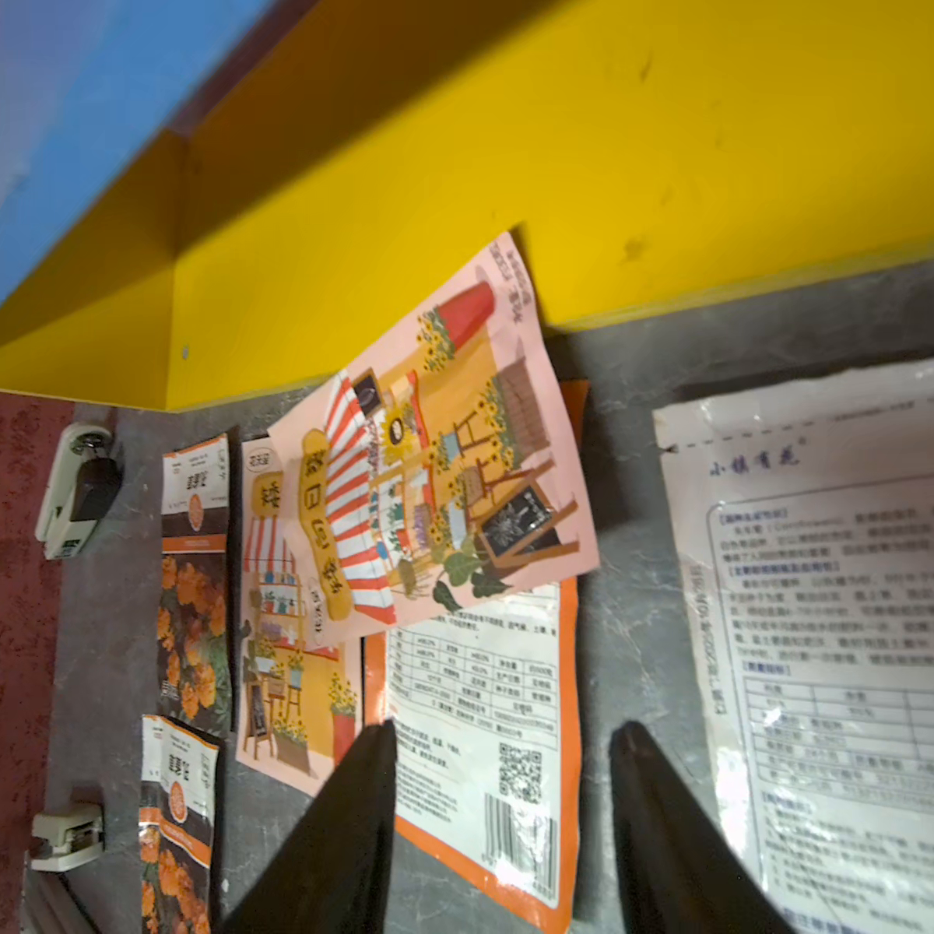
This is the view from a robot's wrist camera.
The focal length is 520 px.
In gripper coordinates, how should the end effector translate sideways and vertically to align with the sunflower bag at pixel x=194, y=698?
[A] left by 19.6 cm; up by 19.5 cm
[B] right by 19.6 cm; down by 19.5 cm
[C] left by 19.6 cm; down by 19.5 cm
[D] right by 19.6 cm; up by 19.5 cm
[C] left by 19.6 cm; down by 19.5 cm
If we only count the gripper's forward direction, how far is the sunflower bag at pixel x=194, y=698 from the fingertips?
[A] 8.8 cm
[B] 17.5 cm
[B] 17.5 cm
